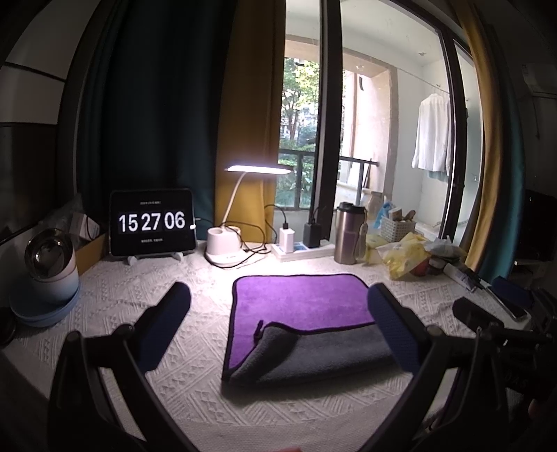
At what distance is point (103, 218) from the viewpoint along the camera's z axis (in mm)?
478

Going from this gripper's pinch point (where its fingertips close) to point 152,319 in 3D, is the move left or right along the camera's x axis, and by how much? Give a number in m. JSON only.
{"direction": "left", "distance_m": 0.052}

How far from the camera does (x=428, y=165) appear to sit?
1527mm

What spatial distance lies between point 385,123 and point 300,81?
132.3 centimetres

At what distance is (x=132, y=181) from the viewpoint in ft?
1.67

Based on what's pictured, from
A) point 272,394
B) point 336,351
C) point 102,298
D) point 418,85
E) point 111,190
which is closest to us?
point 272,394

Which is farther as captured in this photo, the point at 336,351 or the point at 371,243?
the point at 371,243

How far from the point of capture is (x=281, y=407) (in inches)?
7.06

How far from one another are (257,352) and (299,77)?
1672mm

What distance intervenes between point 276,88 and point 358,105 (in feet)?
8.80

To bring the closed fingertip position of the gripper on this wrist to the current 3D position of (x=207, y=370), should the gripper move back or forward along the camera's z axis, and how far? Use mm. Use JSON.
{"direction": "forward", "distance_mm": 90}

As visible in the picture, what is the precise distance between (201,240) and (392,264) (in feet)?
1.82

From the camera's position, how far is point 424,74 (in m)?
1.73

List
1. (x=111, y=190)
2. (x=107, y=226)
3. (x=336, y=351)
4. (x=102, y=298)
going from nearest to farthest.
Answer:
(x=336, y=351) < (x=102, y=298) < (x=107, y=226) < (x=111, y=190)

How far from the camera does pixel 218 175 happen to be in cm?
55.2

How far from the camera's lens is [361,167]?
2250 mm

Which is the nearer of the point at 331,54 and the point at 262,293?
the point at 262,293

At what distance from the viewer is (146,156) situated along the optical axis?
498 millimetres

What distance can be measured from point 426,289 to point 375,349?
0.29m

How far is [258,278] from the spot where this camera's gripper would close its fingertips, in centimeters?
35.0

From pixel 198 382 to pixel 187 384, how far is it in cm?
1.5

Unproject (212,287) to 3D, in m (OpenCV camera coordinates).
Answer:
(-0.132, 0.129, 0.416)

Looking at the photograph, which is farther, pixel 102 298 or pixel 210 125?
pixel 210 125

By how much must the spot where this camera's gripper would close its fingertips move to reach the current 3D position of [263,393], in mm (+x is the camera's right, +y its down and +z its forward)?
(-15, 167, 68)

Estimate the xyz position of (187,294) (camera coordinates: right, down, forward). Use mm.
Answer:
(-47, 37, 102)

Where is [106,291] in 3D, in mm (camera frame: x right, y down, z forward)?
(-347, 136, 317)

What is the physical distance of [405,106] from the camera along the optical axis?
189.7 cm
